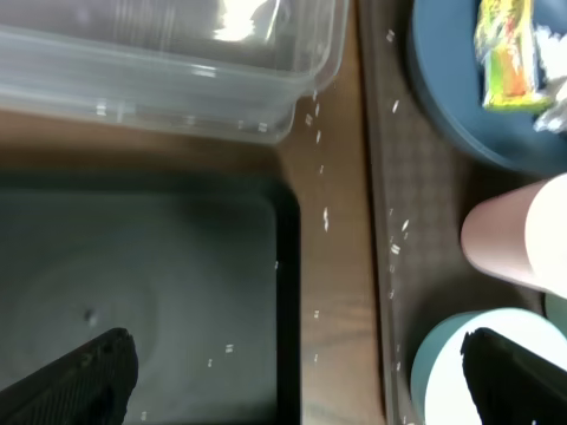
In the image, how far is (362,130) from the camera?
299mm

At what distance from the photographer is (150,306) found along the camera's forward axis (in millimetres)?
262

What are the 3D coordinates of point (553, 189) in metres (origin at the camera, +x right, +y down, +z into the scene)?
(0.163, -0.014, 0.224)

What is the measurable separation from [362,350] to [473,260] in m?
0.111

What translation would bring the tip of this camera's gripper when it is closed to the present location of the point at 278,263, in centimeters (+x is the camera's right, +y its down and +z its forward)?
(-0.6, 0.3, 18.2)

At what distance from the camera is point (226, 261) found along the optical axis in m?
0.272

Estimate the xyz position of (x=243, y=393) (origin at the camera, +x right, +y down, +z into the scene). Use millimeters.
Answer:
(-27, 126, 267)

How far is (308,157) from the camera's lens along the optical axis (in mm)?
290

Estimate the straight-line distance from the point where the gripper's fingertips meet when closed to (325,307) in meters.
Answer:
0.194

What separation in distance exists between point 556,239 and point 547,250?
10 millimetres

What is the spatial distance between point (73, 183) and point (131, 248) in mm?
58

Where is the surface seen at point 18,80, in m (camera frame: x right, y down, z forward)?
(-0.169, -0.084, 0.250)

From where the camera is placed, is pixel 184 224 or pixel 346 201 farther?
pixel 346 201

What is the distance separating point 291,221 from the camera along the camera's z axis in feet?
0.893

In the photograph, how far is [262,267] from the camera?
276 millimetres

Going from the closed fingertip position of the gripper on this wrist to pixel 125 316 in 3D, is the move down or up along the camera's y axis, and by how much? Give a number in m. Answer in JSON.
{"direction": "down", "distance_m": 0.036}

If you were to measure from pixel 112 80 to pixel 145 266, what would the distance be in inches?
4.72

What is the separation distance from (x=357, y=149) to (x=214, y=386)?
0.201 metres

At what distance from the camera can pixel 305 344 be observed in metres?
0.279

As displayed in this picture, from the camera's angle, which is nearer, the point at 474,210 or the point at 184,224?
the point at 184,224

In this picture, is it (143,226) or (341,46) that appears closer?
(341,46)

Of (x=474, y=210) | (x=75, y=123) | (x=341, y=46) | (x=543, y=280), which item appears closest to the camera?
(x=341, y=46)

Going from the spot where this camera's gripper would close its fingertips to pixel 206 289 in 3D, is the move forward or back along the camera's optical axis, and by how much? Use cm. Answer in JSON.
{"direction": "forward", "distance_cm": 17.4}

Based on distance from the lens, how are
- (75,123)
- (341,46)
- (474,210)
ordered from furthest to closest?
(474,210)
(75,123)
(341,46)

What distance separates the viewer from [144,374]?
0.259 meters

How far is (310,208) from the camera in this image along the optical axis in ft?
0.942

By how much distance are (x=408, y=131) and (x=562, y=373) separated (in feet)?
0.842
